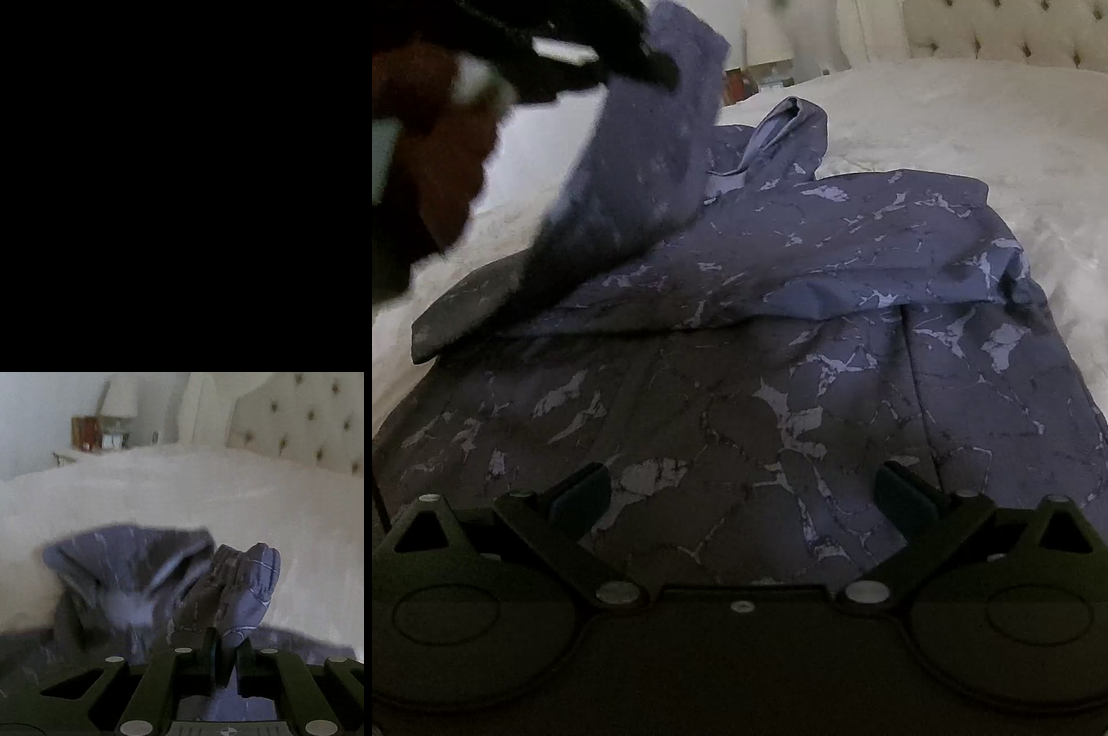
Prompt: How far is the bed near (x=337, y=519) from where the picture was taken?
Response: approx. 72.7cm

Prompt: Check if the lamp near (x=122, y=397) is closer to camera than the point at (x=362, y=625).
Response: no

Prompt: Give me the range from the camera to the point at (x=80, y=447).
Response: approx. 149.0cm

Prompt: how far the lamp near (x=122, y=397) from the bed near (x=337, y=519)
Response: approx. 125.4cm

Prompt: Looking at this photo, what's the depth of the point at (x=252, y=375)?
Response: approx. 115.8cm

